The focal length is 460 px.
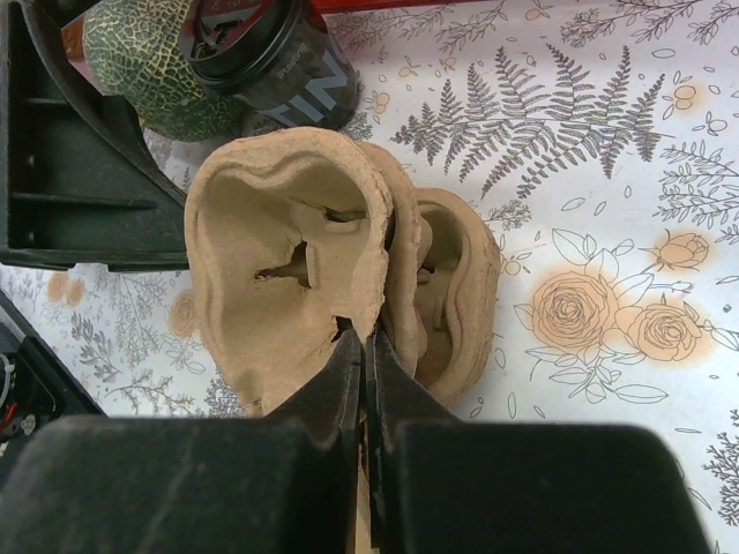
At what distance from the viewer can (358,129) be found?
12.88 inches

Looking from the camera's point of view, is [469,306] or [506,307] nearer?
[469,306]

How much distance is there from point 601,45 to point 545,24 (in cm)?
3.9

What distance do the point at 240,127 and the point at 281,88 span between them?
0.134 m

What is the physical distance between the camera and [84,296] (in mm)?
450

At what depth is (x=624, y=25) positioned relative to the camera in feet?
0.823

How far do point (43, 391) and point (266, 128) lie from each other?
13.07 inches

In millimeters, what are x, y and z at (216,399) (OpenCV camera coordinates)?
(-112, 86, 331)

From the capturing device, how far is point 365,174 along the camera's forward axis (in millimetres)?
128

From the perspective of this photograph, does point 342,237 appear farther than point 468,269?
No

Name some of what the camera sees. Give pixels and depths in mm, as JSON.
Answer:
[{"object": "black lidded coffee cup", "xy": [277, 58], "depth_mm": 251}]

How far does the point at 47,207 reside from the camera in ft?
0.585

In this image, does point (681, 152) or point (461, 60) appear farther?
point (461, 60)

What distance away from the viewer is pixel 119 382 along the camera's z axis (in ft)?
1.284

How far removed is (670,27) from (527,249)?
13.9 centimetres

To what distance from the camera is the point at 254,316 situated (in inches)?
7.49

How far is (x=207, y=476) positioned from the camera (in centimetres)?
3.1

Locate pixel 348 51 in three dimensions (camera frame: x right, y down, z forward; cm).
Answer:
(-1.7, -18.0, 35.2)
